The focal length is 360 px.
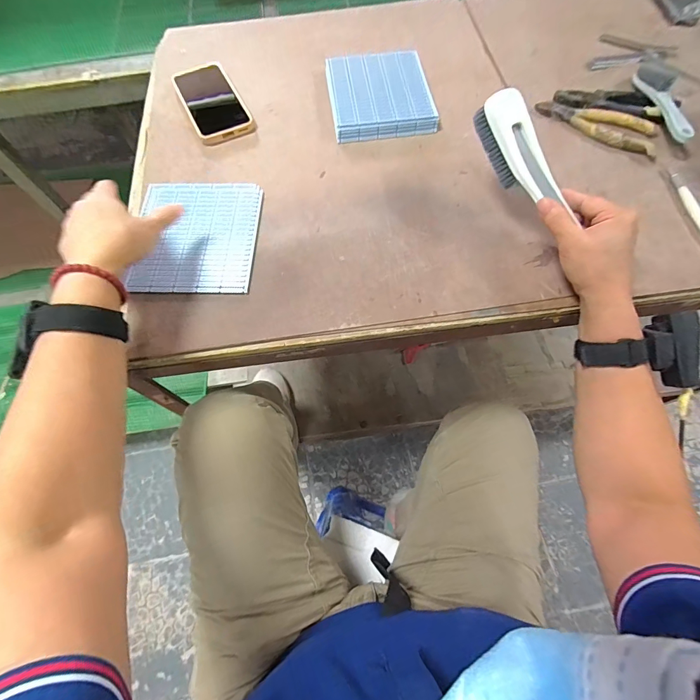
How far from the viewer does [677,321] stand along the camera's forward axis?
32.7 cm

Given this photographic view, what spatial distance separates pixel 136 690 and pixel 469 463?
1.00 metres

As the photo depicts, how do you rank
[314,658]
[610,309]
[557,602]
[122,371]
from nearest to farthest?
1. [314,658]
2. [122,371]
3. [610,309]
4. [557,602]

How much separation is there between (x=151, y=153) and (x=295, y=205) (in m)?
0.23

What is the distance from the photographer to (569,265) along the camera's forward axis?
362 millimetres

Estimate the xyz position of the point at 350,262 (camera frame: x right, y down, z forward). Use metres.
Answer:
(0.001, -0.101, 0.413)

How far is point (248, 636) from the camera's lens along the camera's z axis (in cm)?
37.0

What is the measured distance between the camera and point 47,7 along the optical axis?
806 millimetres

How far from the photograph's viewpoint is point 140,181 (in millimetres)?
480

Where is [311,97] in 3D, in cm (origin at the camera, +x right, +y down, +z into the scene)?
(-5.8, -38.1, 54.2)

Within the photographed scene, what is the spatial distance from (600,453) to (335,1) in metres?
0.98

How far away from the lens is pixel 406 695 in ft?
0.70

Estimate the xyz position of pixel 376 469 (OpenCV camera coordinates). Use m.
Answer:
(0.079, 0.350, 1.051)

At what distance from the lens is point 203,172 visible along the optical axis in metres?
0.48

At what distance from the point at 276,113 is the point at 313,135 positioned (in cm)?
7.5

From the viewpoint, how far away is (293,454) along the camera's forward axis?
1.535 feet

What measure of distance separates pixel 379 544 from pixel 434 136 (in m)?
0.62

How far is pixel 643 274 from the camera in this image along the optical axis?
0.41 m

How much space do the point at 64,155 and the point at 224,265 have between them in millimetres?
1943

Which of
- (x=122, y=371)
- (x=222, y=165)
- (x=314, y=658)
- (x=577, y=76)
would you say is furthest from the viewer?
(x=577, y=76)

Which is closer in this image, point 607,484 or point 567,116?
point 607,484

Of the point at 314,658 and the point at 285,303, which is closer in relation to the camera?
the point at 314,658

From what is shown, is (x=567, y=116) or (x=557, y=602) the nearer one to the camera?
(x=567, y=116)
